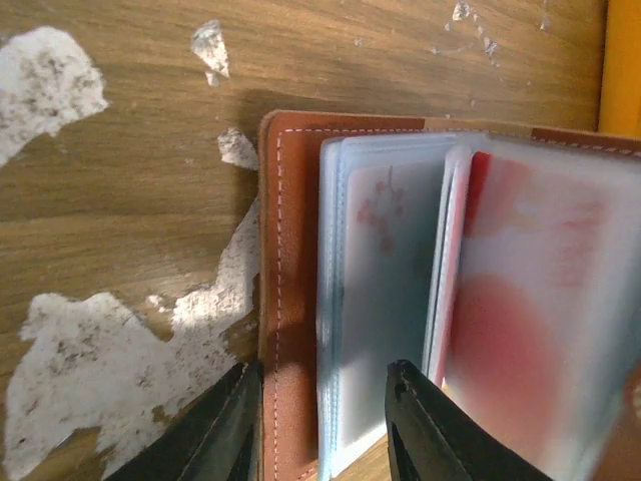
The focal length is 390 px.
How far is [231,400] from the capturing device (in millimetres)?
74

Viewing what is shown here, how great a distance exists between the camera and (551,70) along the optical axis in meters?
0.165

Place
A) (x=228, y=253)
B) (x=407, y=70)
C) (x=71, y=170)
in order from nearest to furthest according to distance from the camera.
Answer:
(x=71, y=170), (x=228, y=253), (x=407, y=70)

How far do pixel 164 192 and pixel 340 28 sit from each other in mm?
55

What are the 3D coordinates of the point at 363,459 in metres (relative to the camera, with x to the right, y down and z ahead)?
(0.016, 0.077, 0.141)

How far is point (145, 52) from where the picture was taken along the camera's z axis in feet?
0.215

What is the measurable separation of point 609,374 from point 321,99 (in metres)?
0.089

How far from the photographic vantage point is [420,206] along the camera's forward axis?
10.2 cm

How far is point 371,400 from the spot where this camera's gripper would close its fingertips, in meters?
0.023

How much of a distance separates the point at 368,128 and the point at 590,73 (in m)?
0.169

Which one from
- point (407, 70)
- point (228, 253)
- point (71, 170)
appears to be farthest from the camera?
point (407, 70)

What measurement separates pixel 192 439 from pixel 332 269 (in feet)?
0.142

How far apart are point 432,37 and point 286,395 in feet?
0.348

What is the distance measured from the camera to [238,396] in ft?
0.258

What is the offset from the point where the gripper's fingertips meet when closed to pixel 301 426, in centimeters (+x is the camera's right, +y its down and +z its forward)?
(-0.5, 1.5, 1.0)

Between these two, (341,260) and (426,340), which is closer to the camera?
(341,260)

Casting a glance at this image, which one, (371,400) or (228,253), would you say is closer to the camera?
(228,253)

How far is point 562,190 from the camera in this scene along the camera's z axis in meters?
0.084

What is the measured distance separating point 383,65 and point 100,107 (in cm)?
6.9

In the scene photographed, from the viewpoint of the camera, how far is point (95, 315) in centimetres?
7.0

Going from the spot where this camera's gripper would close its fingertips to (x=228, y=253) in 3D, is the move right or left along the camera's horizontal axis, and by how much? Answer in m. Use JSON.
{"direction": "left", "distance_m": 0.020}

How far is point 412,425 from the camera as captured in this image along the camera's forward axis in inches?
2.96

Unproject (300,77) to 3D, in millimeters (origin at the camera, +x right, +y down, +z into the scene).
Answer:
(-4, -37, 86)

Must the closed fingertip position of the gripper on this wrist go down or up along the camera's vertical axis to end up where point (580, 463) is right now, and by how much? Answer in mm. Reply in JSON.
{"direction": "down", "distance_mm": 19}

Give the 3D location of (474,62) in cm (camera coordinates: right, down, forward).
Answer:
(5.1, -5.9, 12.7)

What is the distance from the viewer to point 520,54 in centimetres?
14.5

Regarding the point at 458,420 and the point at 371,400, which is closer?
the point at 458,420
